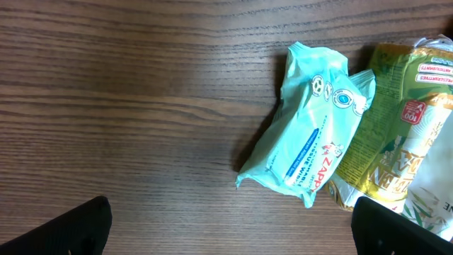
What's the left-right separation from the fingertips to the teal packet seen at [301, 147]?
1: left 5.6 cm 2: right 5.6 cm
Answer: 2
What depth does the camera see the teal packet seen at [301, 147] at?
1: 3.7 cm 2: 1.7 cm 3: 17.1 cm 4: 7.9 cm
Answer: 3
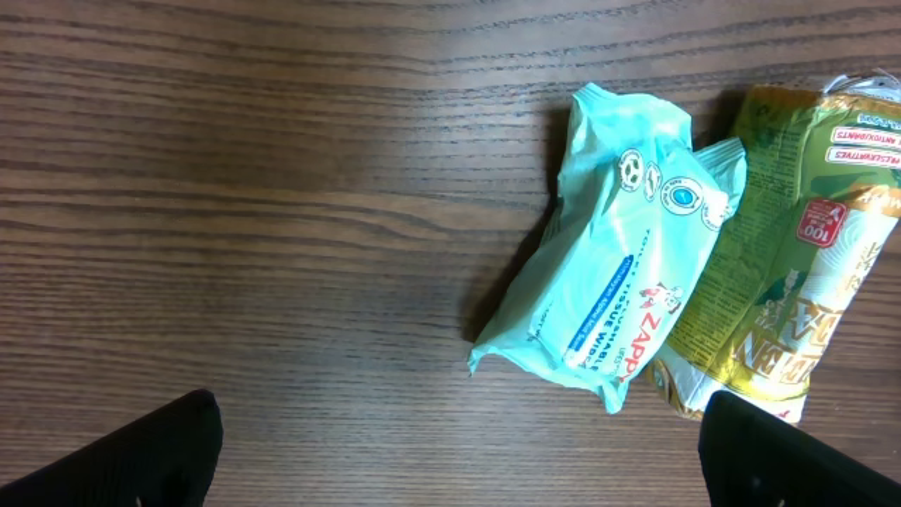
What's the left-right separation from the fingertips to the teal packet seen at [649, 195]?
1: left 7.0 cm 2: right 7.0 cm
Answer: 2
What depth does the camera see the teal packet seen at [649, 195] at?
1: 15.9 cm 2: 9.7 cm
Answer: 1
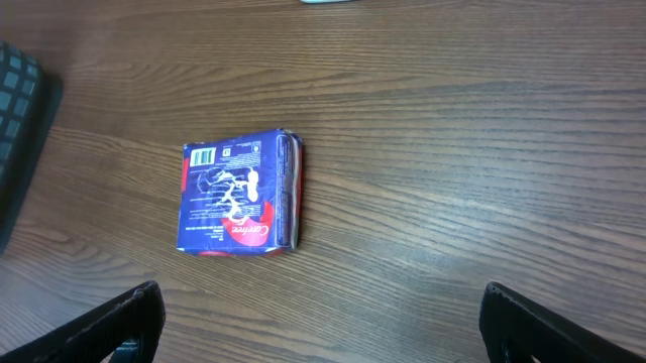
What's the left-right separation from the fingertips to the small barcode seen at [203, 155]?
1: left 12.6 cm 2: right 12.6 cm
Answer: 1
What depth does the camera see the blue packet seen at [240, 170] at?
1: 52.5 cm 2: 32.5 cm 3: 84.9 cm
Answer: 2
